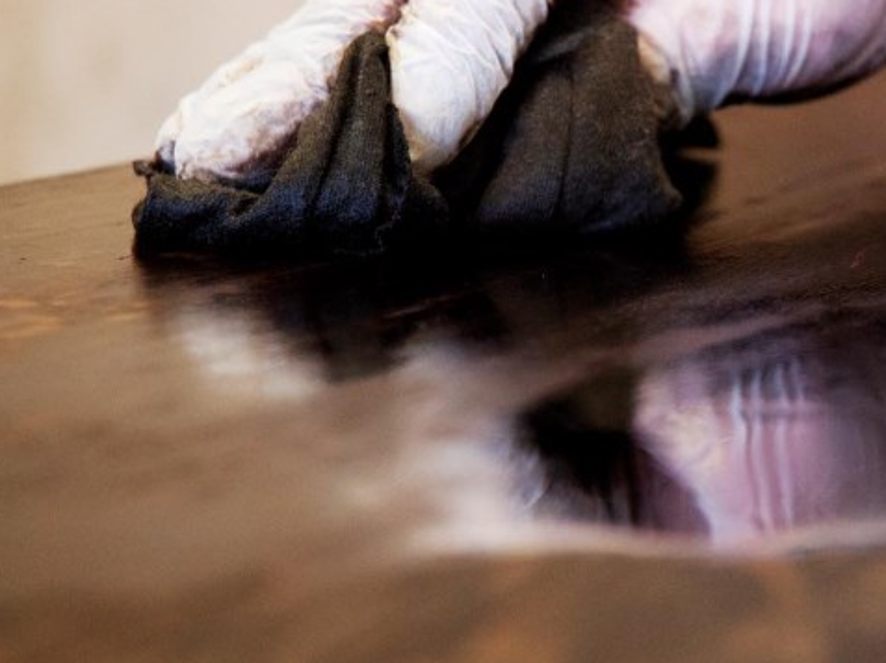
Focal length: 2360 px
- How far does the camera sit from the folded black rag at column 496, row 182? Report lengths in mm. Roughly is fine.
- The camera is 425 mm from the folded black rag at column 496, row 182.
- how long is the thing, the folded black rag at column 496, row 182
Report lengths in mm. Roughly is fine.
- About 105 mm.
